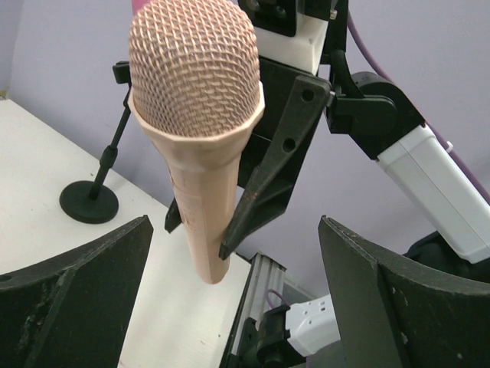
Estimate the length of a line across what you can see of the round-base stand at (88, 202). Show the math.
Actual span ≈ 10.8 cm
Edges: (62, 193), (116, 212)
Span in the image = sqrt((116 - 62)^2 + (212 - 193)^2) = 57 px
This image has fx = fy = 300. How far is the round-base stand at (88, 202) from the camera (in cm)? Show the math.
Distance from the camera = focal length * actual span / span in the image = 300 * 10.8 / 57 = 56.8 cm
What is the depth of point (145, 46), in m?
0.09
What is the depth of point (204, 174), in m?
0.13
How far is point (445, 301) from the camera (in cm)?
5.6
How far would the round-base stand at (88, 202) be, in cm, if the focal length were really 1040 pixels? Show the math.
Distance from the camera = focal length * actual span / span in the image = 1040 * 10.8 / 57 = 197.1 cm
